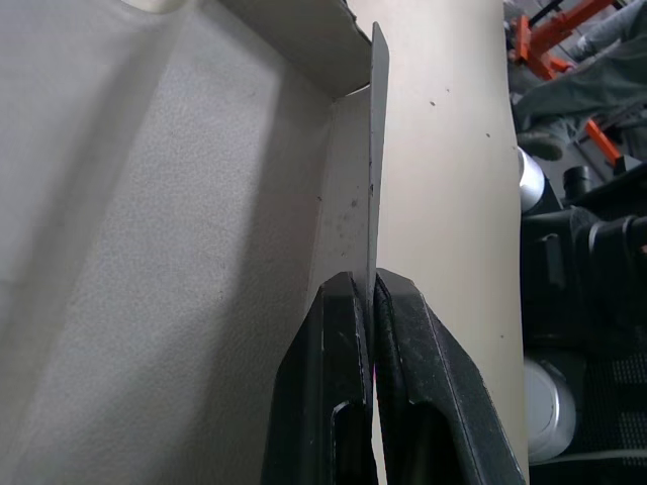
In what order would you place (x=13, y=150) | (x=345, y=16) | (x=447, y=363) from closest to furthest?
(x=447, y=363) < (x=13, y=150) < (x=345, y=16)

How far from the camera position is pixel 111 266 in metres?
0.090

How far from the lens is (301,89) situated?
5.73 inches

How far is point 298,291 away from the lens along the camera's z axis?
119mm

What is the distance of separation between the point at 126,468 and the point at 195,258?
1.90 inches

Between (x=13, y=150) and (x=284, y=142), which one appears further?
(x=284, y=142)

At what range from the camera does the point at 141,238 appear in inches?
3.77

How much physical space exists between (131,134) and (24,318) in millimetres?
53

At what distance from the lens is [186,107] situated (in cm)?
11.6

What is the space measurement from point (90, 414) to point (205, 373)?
2.4cm

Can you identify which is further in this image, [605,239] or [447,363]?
[605,239]

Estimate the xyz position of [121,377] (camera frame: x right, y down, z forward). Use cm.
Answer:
(-4.2, 2.8, 8.2)

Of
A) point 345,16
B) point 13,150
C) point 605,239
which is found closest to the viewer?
point 13,150

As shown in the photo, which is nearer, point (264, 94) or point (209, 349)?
point (209, 349)

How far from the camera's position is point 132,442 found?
8.0 centimetres

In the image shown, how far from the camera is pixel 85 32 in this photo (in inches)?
4.26

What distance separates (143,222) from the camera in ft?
0.321

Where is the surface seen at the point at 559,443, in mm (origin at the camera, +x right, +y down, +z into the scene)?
(180, 149, 293)

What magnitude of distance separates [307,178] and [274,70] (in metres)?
0.044

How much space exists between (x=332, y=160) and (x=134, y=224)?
0.068 metres

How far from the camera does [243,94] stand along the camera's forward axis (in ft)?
0.431

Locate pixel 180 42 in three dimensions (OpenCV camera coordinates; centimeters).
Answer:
(-4.4, -6.4, 12.3)
